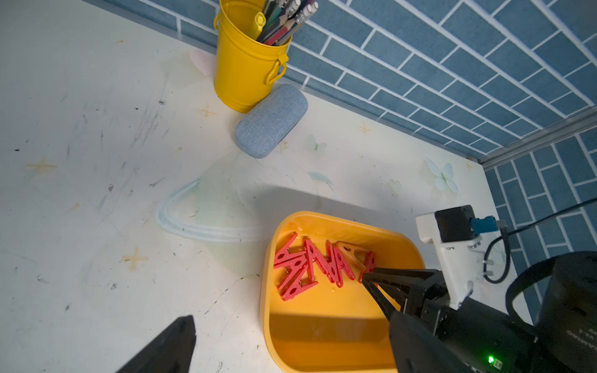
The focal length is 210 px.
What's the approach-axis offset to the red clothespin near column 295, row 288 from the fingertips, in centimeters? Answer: 14
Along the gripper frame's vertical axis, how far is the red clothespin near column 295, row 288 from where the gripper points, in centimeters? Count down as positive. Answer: 15
